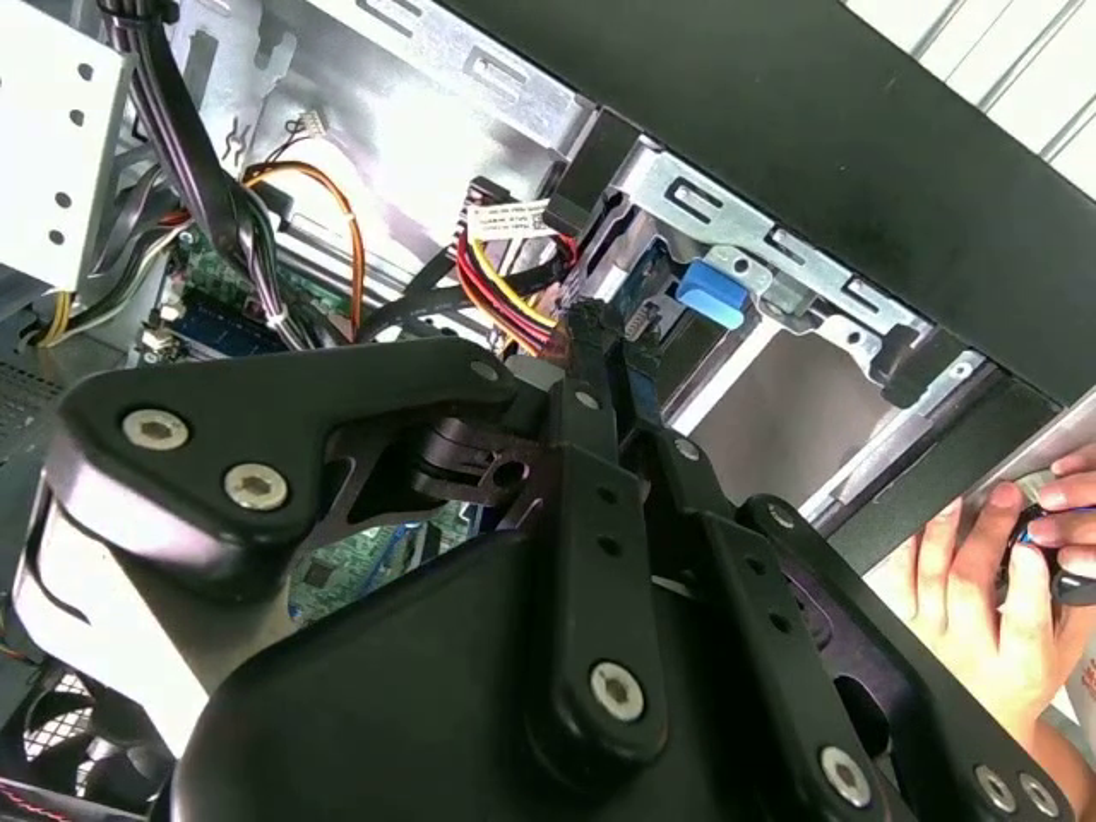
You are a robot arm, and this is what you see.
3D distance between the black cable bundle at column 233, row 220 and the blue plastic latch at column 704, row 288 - 14.2 cm
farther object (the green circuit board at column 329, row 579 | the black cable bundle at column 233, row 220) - The green circuit board
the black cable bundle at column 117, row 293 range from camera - 31.9 cm
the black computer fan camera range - 33.2 cm
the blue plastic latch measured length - 1.6 cm
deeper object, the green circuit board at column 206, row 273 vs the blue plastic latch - The green circuit board
